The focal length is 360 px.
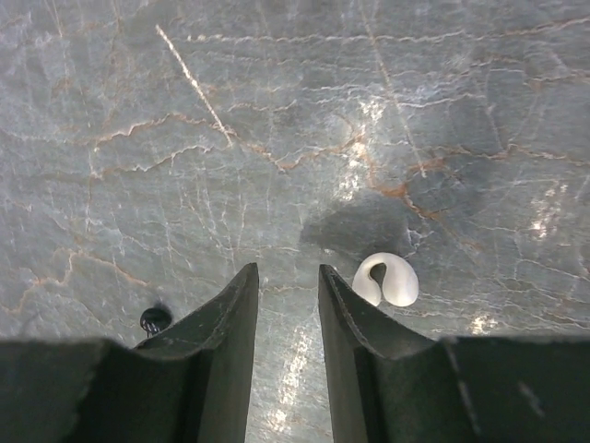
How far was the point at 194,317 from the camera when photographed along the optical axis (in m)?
0.091

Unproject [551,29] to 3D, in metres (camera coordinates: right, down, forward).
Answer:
(0.079, -0.058, 0.109)

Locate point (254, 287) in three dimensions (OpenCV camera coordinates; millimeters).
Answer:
(-14, 24, 133)

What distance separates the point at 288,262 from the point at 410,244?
0.196 ft

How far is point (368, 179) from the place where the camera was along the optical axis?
0.148 meters

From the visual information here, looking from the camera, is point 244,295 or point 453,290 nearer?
point 244,295

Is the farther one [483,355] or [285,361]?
[285,361]

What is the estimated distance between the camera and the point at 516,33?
0.113 metres

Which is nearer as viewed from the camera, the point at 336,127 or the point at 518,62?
the point at 518,62

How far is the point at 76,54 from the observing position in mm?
204

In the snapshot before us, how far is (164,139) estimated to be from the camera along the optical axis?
0.627 feet

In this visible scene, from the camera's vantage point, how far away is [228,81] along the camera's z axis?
0.539 ft

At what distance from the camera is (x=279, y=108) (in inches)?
6.15

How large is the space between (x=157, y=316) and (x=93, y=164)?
0.337 feet

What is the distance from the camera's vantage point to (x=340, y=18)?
135 mm

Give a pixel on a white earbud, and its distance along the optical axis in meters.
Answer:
(387, 281), 0.147 meters

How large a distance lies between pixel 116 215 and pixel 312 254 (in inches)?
5.30

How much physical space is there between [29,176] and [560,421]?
0.318 m
